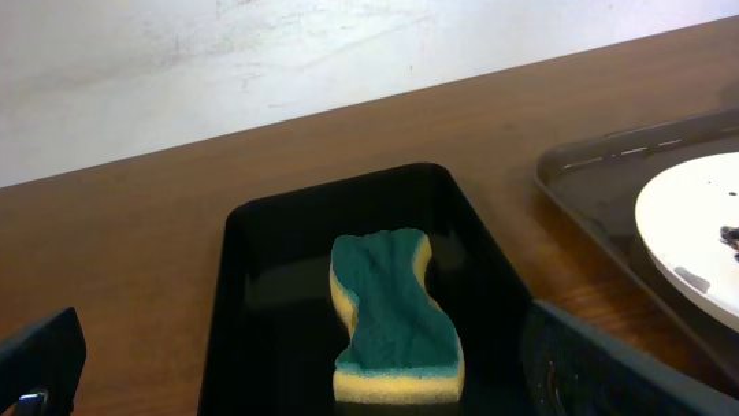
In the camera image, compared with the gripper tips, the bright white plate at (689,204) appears higher.
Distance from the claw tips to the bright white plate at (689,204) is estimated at 35 centimetres.
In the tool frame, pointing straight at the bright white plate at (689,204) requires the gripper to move down.
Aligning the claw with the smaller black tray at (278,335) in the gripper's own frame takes 2 centimetres left and 17 centimetres down.
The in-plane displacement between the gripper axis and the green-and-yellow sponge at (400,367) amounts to 5 centimetres right and 12 centimetres down.
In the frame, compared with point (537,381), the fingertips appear higher.
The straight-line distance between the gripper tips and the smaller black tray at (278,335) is 23 centimetres.
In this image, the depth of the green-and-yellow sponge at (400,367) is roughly 23 centimetres.
